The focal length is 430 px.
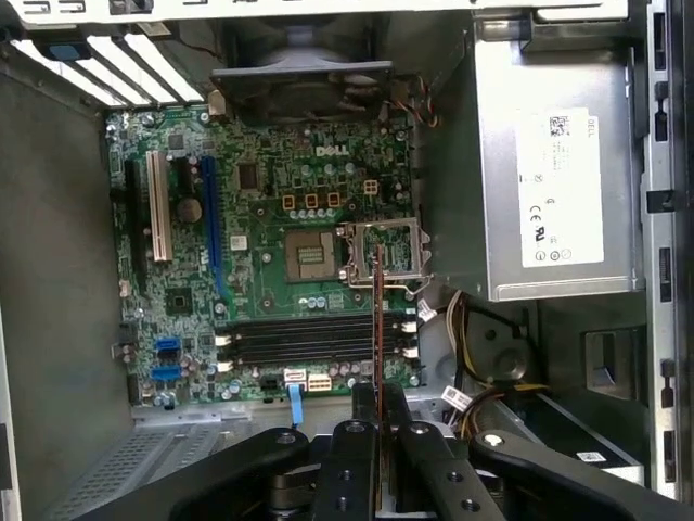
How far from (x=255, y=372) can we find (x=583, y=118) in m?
0.284

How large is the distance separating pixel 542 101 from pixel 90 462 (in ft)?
1.204

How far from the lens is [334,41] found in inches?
8.25

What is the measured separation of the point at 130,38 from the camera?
23.1 cm

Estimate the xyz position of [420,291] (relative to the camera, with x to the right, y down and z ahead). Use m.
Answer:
(0.057, 0.021, 0.335)

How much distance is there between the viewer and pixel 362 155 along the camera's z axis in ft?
1.151

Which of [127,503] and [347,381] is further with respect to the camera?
[347,381]

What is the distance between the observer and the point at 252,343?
1.150ft

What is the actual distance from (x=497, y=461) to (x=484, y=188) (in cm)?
14.5

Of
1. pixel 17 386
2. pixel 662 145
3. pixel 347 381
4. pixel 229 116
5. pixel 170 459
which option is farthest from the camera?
pixel 347 381

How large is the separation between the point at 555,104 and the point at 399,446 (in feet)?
0.611

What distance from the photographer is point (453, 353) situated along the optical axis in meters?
0.372

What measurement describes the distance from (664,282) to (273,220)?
0.263m

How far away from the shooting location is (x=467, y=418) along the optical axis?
13.21 inches

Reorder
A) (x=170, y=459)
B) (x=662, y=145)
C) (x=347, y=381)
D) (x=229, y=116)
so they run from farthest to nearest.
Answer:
(x=347, y=381) > (x=229, y=116) > (x=170, y=459) > (x=662, y=145)

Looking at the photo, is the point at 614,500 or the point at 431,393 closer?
the point at 614,500

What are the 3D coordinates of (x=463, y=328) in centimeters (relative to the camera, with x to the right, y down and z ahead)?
(9.8, 5.3, 36.1)

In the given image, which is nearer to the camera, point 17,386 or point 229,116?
point 17,386

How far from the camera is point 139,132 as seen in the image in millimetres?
344

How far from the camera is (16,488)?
0.670 feet

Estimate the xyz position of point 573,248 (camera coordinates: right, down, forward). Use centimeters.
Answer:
(11.5, -0.9, 21.7)

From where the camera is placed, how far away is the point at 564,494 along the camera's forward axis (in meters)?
0.089

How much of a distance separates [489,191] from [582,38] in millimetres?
84
